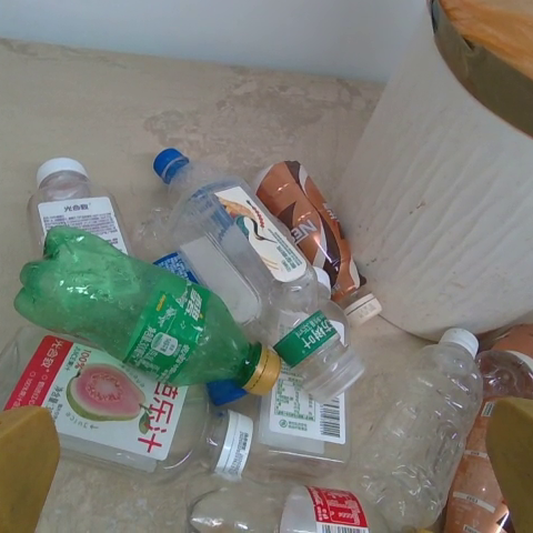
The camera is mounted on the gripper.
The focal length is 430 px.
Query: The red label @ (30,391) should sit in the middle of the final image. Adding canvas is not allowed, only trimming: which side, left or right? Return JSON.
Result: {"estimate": "right"}
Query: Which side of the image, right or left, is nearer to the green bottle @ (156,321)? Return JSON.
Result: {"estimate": "left"}
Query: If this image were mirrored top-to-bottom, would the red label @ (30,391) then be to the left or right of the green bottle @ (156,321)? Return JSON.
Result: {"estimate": "left"}
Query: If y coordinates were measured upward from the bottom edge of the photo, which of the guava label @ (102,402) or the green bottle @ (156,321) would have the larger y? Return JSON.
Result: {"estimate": "the green bottle"}
